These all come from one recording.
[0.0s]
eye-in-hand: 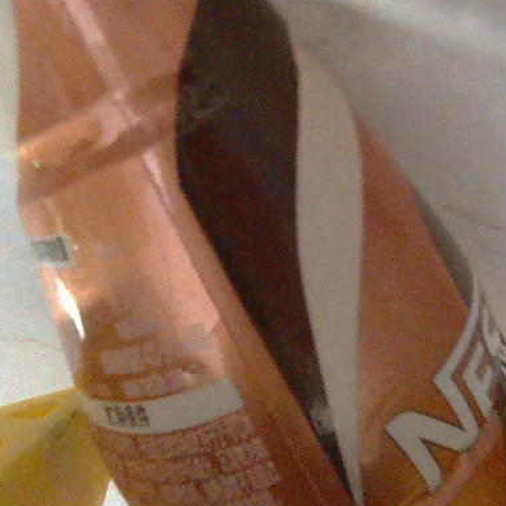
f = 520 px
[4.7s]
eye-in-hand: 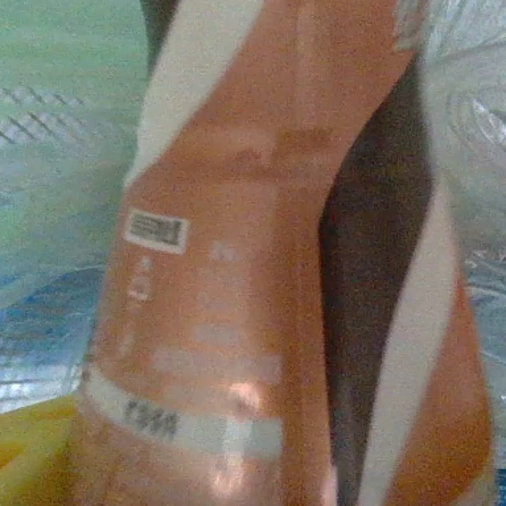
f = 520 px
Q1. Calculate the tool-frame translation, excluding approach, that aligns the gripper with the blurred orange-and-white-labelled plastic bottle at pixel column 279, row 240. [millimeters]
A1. For a straight-on approach to the blurred orange-and-white-labelled plastic bottle at pixel column 279, row 240, shift the end effector 6 millimetres left and 46 millimetres up.

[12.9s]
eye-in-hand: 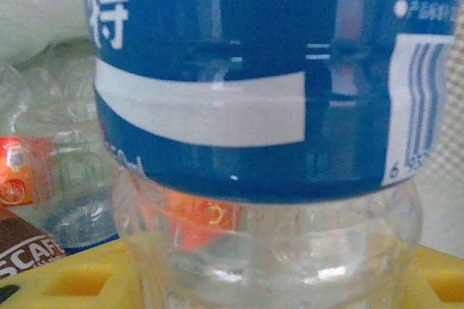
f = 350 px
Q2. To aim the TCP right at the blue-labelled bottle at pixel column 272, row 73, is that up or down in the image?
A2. The gripper, to aim squarely at the blue-labelled bottle at pixel column 272, row 73, must move in the image up.

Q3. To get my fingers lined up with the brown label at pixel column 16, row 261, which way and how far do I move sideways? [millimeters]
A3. Measured left/right from the fingertips, the brown label at pixel column 16, row 261 sits 109 millimetres left.

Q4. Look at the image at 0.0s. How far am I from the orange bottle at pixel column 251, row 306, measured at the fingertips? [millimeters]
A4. The gap from the gripper tips to the orange bottle at pixel column 251, row 306 is around 49 millimetres.

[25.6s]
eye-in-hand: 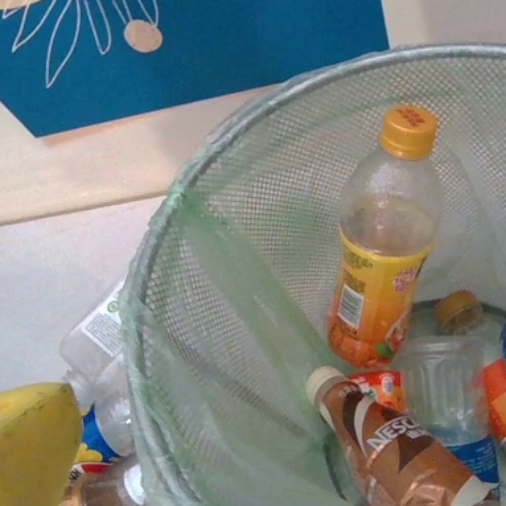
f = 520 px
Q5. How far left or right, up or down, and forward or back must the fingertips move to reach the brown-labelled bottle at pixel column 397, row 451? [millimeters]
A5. The gripper-frame move from the fingertips to the brown-labelled bottle at pixel column 397, row 451 is 39 millimetres right, 189 millimetres down and 149 millimetres forward.

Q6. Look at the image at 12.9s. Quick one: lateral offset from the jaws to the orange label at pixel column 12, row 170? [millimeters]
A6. Compared with the fingertips, the orange label at pixel column 12, row 170 sits off to the side by 145 millimetres left.

